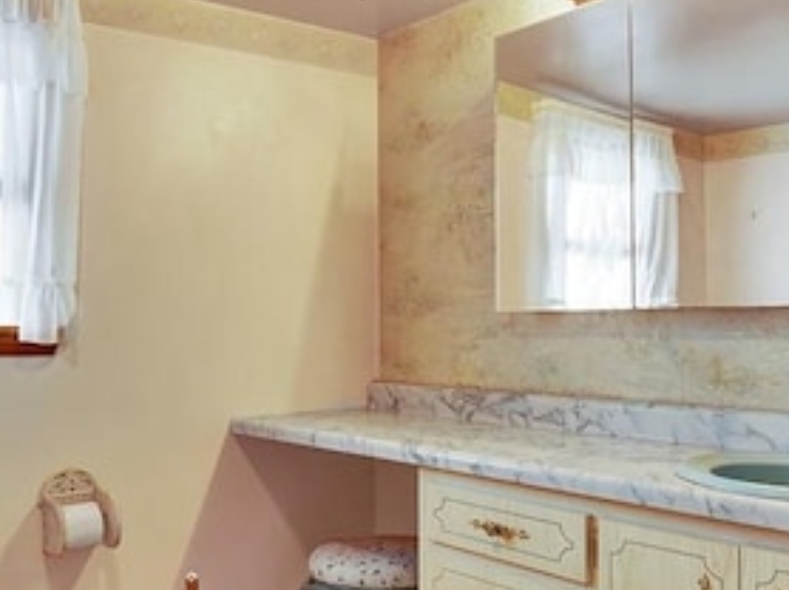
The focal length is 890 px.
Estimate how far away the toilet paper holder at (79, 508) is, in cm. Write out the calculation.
Edges: (75, 468), (75, 553)
Real size ~ 23.0 cm
Size in the image = 553 - 468 = 85 px
Depth = focal length * real size / size in the image = 890 * 23.0 / 85 = 240.8 cm
